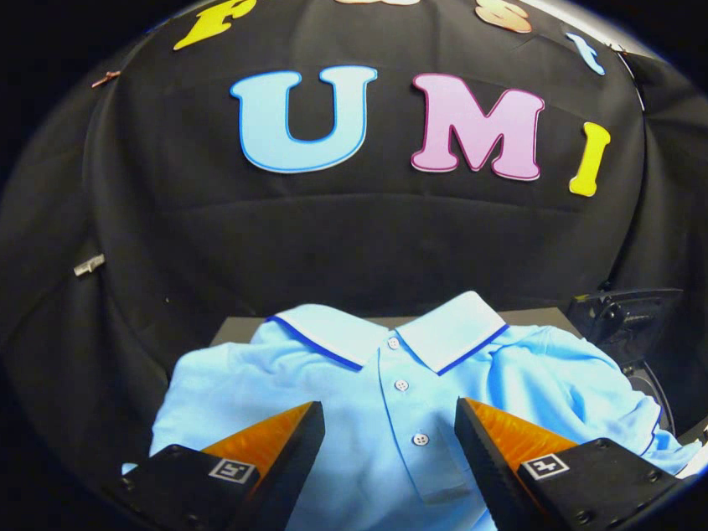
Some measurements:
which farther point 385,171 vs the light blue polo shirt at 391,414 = point 385,171
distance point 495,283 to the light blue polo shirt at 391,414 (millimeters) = 730
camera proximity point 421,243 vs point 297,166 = point 297,166
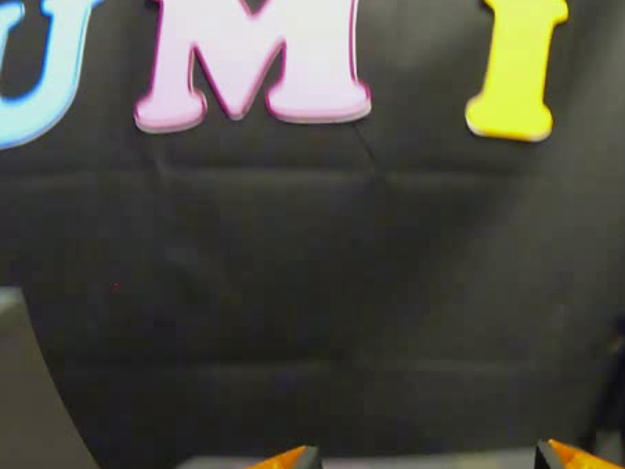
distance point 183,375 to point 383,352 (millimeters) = 285
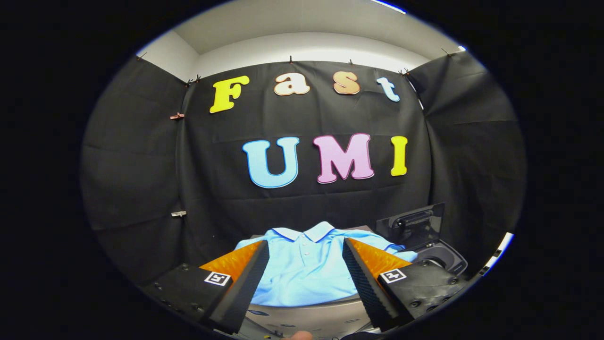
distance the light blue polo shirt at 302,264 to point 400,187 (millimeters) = 927
